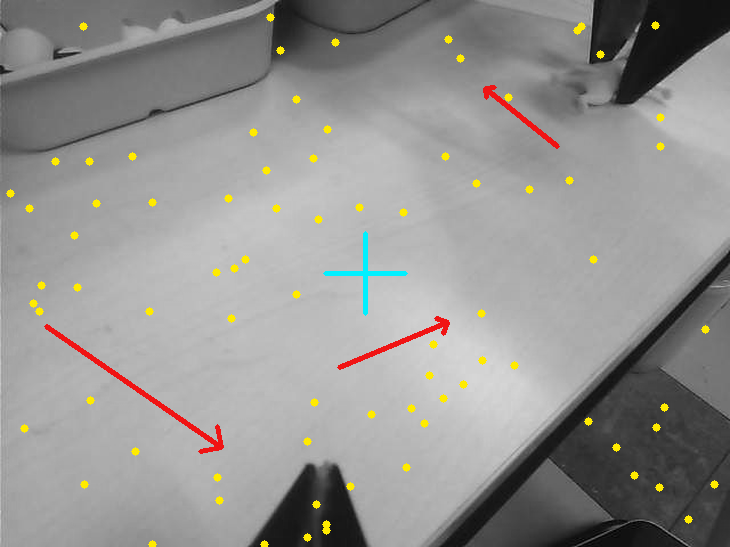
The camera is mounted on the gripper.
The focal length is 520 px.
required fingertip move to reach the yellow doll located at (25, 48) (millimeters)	left 174, up 52 and forward 225
